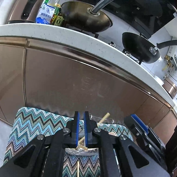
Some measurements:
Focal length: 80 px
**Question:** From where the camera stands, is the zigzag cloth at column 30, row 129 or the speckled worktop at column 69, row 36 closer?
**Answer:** The closer one is the speckled worktop.

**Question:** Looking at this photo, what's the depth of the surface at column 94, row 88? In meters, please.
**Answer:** The surface at column 94, row 88 sits about 0.296 meters away.

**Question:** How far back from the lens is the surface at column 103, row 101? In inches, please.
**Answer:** It's roughly 13.3 inches from the lens.

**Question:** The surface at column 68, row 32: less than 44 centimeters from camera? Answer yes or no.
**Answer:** yes

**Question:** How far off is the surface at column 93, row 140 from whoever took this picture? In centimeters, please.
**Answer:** Its depth is about 6.9 centimeters.

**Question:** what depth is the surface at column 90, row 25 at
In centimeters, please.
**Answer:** It's 35.7 centimeters away.

